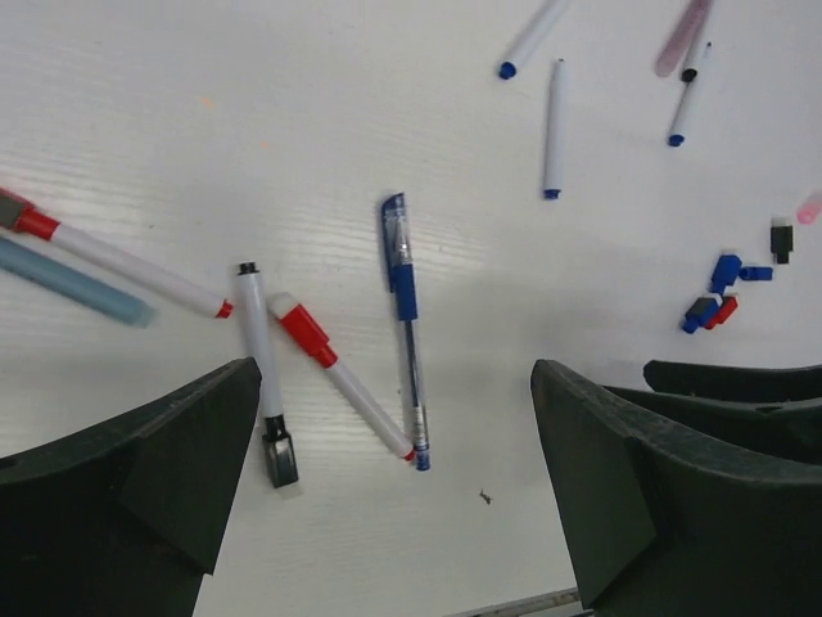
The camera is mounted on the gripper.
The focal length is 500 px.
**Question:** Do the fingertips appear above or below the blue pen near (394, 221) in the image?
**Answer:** The fingertips appear below the blue pen near (394, 221) in the image.

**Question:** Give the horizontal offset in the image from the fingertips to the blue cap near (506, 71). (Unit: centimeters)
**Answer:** Should be 5.9 cm to the right.

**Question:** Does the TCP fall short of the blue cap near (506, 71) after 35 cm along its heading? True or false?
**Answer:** False.

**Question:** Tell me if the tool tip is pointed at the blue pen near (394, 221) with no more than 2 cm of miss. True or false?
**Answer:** False.

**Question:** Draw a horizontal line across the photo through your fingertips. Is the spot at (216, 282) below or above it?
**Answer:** The spot at (216, 282) appears above the fingertips in the photo.

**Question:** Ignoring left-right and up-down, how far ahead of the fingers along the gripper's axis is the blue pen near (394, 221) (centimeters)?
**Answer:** Approx. 11.7 cm.

